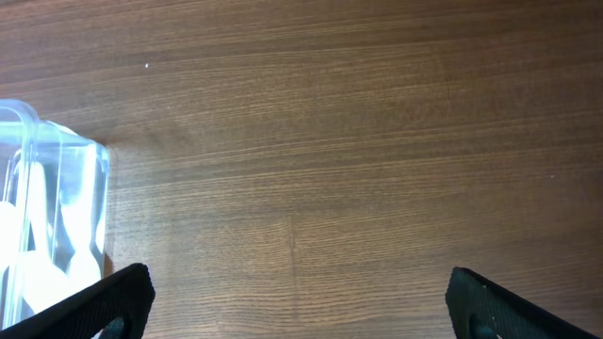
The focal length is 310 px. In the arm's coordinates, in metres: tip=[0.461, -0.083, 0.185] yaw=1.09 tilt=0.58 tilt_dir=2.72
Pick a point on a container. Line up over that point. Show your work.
Container: at (53, 161)
Where the gripper would land: (307, 237)
Offset right in the picture ≈ -0.260 m
Offset up in the picture ≈ 0.073 m
Picture right, in the arm's axes = (cos(yaw), sin(yaw)) = (cos(1.09), sin(1.09)) = (0.462, 0.887)
Picture up, in the arm's axes = (-sin(yaw), cos(yaw)) = (-0.887, 0.462)
Move = offset right · picture right + offset up · picture up = -0.260 · (0.462, 0.887) + 0.073 · (-0.887, 0.462) = (-0.185, -0.197) m
New position = tip + move = (0.461, -0.083) + (-0.185, -0.197) = (0.276, -0.280) m
Length of the move = √((-0.185)² + (-0.197)²) = 0.270 m
Lined up before the move (within 0.02 m)? 0.270 ≥ 0.02, so no
